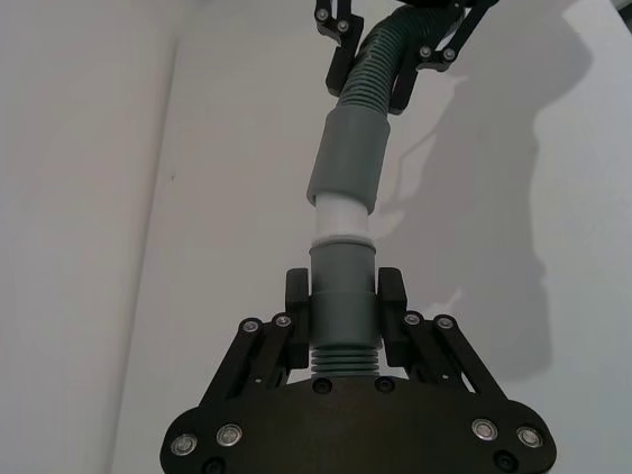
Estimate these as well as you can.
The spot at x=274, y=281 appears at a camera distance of 41.0 centimeters.
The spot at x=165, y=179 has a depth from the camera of 58.5 centimeters.
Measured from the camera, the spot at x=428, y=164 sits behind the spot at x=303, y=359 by 21.6 centimeters.
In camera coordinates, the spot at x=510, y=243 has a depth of 31.1 centimeters.
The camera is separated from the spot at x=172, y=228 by 52.9 centimeters.
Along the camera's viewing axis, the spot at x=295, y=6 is 59.3 centimeters out.
